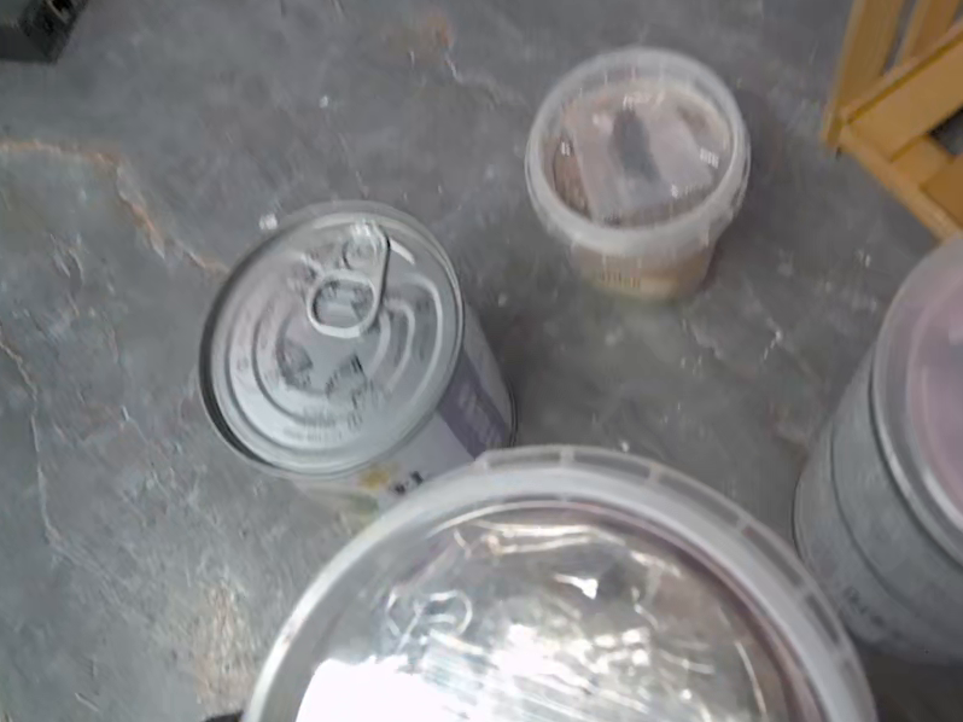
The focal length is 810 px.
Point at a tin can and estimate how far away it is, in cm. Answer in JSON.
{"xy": [349, 368], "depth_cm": 21.8}
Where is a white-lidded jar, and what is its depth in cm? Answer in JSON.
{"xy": [638, 132], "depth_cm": 25.9}
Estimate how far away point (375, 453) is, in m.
0.207
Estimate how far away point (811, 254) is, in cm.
30.0
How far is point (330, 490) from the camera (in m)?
0.218
